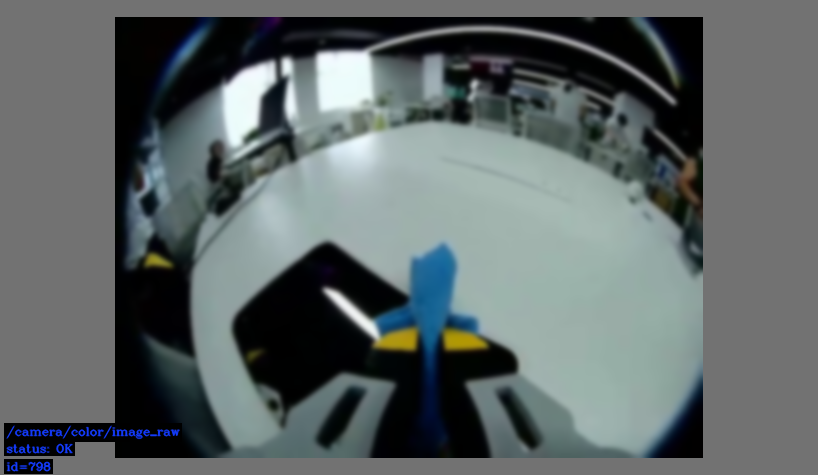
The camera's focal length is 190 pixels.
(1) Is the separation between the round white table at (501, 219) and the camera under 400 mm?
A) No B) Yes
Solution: B) Yes
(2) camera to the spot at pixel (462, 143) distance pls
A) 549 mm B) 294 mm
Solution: A) 549 mm
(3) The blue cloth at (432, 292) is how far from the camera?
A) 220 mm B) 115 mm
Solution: B) 115 mm
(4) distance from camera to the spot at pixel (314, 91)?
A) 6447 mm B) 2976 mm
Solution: B) 2976 mm
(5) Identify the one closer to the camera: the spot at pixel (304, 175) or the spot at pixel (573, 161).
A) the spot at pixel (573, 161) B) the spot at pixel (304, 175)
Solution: B) the spot at pixel (304, 175)
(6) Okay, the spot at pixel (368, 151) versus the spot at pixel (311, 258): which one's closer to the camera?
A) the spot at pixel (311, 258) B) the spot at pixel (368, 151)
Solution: A) the spot at pixel (311, 258)
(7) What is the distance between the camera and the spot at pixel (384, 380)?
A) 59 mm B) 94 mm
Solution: A) 59 mm
